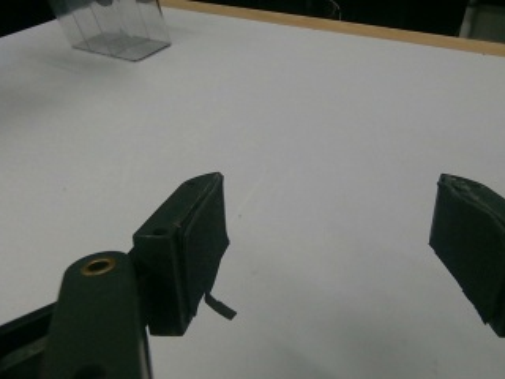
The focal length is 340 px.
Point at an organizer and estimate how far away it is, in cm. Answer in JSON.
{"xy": [111, 27], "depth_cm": 37.0}
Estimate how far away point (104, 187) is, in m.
0.234
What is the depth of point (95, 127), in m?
0.292
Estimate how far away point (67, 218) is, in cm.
21.4
